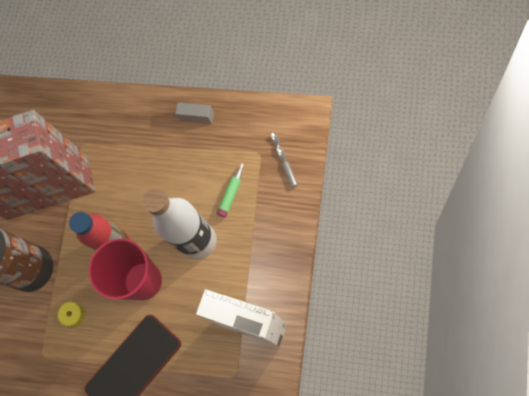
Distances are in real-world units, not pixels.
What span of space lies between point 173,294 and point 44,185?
0.838 feet

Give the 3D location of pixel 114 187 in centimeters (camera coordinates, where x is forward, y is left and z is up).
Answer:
(108.0, 24.4, 1.7)

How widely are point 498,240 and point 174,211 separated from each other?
42.6 centimetres

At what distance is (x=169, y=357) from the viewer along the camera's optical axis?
983 millimetres

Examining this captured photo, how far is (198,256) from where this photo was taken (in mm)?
1006

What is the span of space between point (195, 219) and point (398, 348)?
103.1 centimetres

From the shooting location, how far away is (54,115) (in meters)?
1.14

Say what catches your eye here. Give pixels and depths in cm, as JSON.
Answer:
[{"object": "block", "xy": [194, 113], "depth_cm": 106.6}]

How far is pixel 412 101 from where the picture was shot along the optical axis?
194.0 cm

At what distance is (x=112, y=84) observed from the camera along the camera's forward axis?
1137 mm

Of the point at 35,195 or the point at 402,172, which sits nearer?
the point at 35,195

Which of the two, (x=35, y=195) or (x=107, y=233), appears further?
(x=35, y=195)

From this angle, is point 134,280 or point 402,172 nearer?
point 134,280

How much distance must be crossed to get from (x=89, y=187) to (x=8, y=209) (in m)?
0.13

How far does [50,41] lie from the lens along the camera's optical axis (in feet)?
7.12

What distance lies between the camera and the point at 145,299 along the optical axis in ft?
3.29

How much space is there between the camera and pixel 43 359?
1.02m

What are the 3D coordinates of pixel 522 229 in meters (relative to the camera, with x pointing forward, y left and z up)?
(0.740, -0.287, -0.035)
